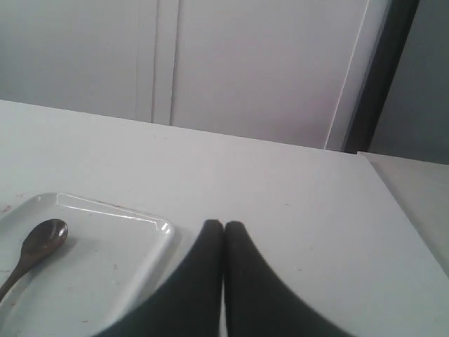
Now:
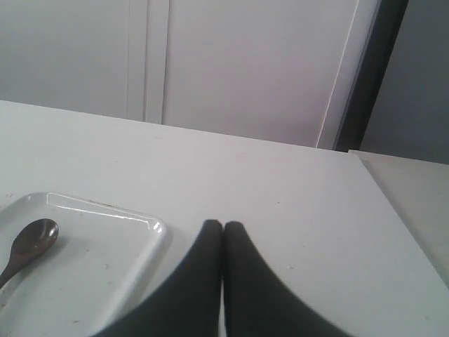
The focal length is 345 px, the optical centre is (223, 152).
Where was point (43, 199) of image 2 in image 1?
[53, 199]
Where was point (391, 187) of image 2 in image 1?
[401, 189]
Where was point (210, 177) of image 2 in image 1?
[218, 178]
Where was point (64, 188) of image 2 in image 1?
[73, 188]
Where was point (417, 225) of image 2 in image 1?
[427, 228]
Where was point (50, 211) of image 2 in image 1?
[59, 211]
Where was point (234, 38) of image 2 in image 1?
[242, 40]
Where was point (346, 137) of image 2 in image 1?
[355, 139]
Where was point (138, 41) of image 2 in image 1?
[147, 42]
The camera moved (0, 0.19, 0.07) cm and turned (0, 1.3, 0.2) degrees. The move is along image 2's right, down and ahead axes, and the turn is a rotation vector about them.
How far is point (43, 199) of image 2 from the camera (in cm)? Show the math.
In image 1: (53, 199)
Lens distortion: small
With the camera's turn undone = (53, 199) rotated by (0, -1.3, -0.2) degrees = (43, 200)
Disparity in y = 200 - 199 = 1 px, too small to triangulate
Depth by eye ≈ 49.1 cm
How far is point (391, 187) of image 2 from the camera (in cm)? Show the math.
In image 1: (401, 189)
Lens distortion: small
With the camera's turn undone = (401, 189) rotated by (0, -1.3, -0.2) degrees = (391, 188)
Disparity in y = 188 - 187 = 1 px, too small to triangulate
Depth by eye ≈ 65.0 cm
